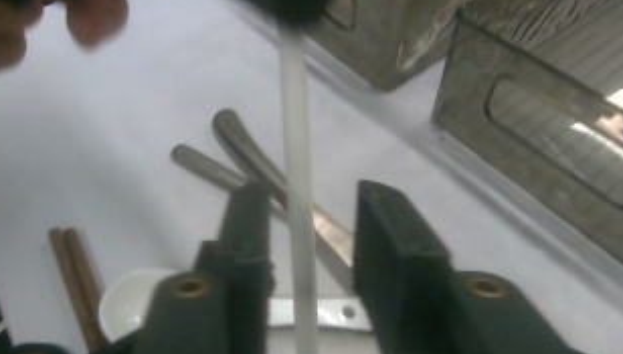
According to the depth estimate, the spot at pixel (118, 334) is one hundred ninety-two millimetres from the camera.
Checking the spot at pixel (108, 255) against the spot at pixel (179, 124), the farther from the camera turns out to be the spot at pixel (179, 124).
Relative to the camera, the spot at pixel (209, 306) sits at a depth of sixty-four millimetres.
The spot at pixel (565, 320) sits two hundred thirteen millimetres from the camera.
